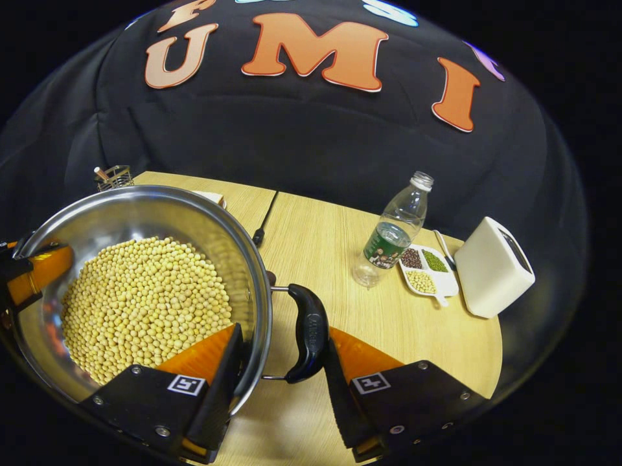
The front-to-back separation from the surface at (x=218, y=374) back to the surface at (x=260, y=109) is 35.9 centimeters.
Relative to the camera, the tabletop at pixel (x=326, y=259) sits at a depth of 37.7 centimeters.
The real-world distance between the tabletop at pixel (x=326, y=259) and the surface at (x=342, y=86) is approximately 45.9 centimeters.
